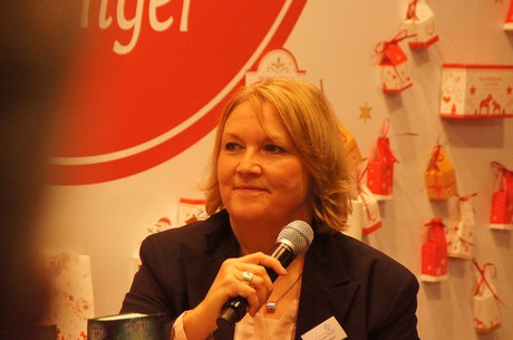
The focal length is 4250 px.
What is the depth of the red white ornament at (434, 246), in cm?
797.9
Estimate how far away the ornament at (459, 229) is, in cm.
803.0
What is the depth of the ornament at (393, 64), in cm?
787.3
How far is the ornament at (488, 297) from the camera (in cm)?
809.2
